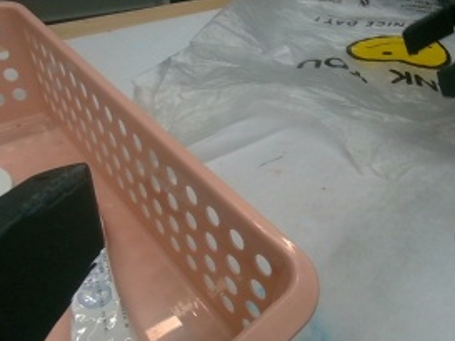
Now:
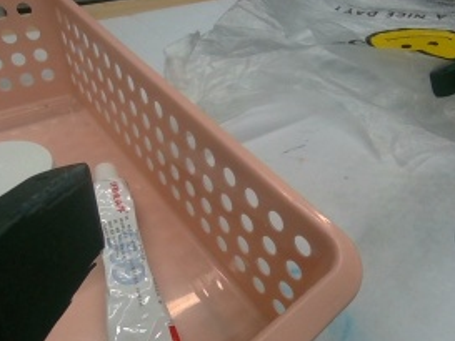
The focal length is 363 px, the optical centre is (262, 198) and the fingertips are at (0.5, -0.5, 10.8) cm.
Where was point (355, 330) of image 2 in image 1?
out of view
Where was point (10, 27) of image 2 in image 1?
out of view
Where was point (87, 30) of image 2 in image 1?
[53, 50]
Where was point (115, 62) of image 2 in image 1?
[80, 81]
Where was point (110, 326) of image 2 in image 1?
out of view
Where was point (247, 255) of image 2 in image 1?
[215, 274]
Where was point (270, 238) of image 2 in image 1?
[234, 257]
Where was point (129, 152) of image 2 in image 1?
[100, 170]
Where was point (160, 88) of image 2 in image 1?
[122, 107]
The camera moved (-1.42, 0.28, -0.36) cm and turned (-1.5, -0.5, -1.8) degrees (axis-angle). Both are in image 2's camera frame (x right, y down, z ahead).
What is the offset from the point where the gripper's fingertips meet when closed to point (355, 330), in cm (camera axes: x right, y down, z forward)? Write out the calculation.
In image 1: out of view, so can't triangulate
Depth ≈ 18.9 cm
Right of the camera = (x - centre x) × depth / focal length = (355 - 262) × 18.9 / 363 = 4.8 cm
Down from the camera = (y - centre y) × depth / focal length = (330 - 198) × 18.9 / 363 = 6.9 cm
From the fingertips = (right, down, depth) - fingertips = (4.8, 6.9, 18.9) - (0.5, -0.5, 10.8) = (4.3, 7.4, 8.1) cm
If I closed now, would that point be between the fingertips? no
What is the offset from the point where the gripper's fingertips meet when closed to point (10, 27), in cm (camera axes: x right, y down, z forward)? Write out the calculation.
In image 1: out of view, so can't triangulate
Depth ≈ 24.3 cm
Right of the camera ≈ -17.0 cm
Down from the camera ≈ -11.6 cm
From the fingertips = (right, down, depth) - fingertips = (-17.0, -11.6, 24.3) - (0.5, -0.5, 10.8) = (-17.5, -11.1, 13.5) cm
If I closed now, would that point be between the fingertips? no
